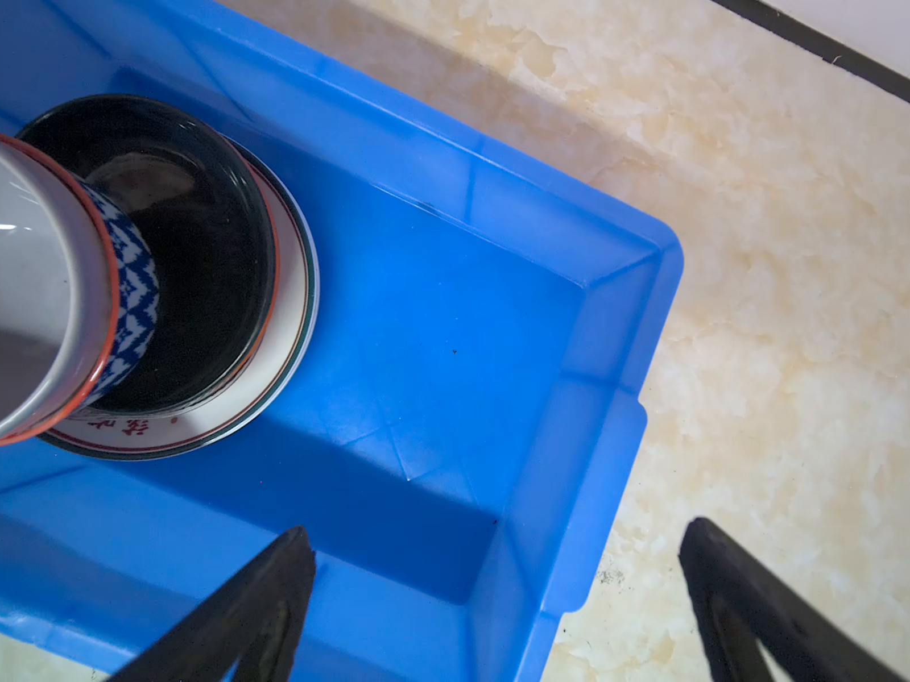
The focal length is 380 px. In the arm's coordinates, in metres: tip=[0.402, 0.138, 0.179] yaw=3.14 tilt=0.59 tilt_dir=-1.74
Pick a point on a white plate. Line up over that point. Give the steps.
White plate: at (98, 434)
Where the gripper would land: (468, 434)
Error right in the image ≈ -0.205 m
Error up in the image ≈ 0.008 m
Image right, in the arm's axes = (cos(yaw), sin(yaw)) = (cos(3.14), sin(3.14)) = (-1.000, 0.002)
Image up, in the arm's axes = (-sin(yaw), cos(yaw)) = (-0.002, -1.000)
Move = error right × image right + error up × image up = -0.205 × (-1.000, 0.002) + 0.008 × (-0.002, -1.000) = (0.205, -0.008) m
New position = tip + move = (0.402, 0.138) + (0.205, -0.008) = (0.607, 0.130) m
Length of the move = √(0.205² + (-0.008)²) = 0.205 m
Already lined up (within 0.02 m)? 0.205 ≥ 0.02, so no
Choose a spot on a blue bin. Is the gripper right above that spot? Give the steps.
Blue bin: at (446, 439)
Where the gripper would land: (468, 434)
Error right in the image ≈ -0.014 m
Error up in the image ≈ -0.002 m
Image right, in the arm's axes = (cos(yaw), sin(yaw)) = (cos(3.14), sin(3.14)) = (-1.000, 0.002)
Image up, in the arm's axes = (-sin(yaw), cos(yaw)) = (-0.002, -1.000)
Move = error right × image right + error up × image up = -0.014 × (-1.000, 0.002) + (-0.002) × (-0.002, -1.000) = (0.014, 0.002) m
New position = tip + move = (0.402, 0.138) + (0.014, 0.002) = (0.416, 0.140) m
Length of the move = √(0.014² + 0.002²) = 0.014 m
Lined up (within 0.02 m)? 0.014 < 0.02, so yes
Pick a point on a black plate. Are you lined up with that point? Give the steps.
Black plate: at (169, 171)
Where the gripper would land: (468, 434)
Error right in the image ≈ -0.158 m
Error up in the image ≈ 0.138 m
Image right, in the arm's axes = (cos(yaw), sin(yaw)) = (cos(3.14), sin(3.14)) = (-1.000, 0.002)
Image up, in the arm's axes = (-sin(yaw), cos(yaw)) = (-0.002, -1.000)
Move = error right × image right + error up × image up = -0.158 × (-1.000, 0.002) + 0.138 × (-0.002, -1.000) = (0.158, -0.138) m
New position = tip + move = (0.402, 0.138) + (0.158, -0.138) = (0.560, 0.000) m
Length of the move = √(0.158² + (-0.138)²) = 0.210 m
Lined up (within 0.02 m)? 0.210 ≥ 0.02, so no
